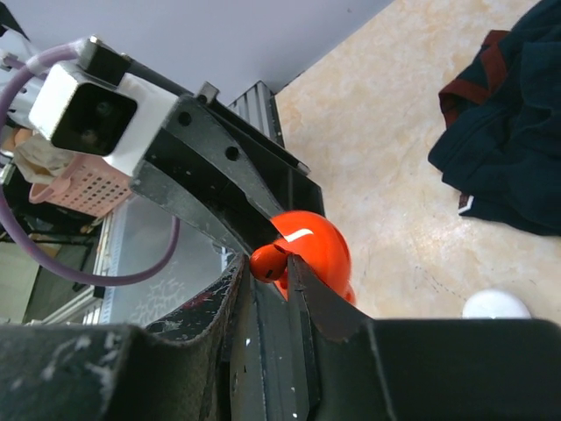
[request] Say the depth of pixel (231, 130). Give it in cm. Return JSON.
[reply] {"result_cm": 20.1}
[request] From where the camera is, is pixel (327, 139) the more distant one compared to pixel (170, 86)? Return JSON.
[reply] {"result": true}
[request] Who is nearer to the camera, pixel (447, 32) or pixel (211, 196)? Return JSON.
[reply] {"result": "pixel (211, 196)"}
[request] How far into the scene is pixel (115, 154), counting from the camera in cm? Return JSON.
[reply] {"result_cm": 20.8}
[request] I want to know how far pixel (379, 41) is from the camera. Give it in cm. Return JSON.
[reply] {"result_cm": 52.9}
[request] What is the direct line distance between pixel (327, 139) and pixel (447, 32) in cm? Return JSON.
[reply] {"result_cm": 20.8}
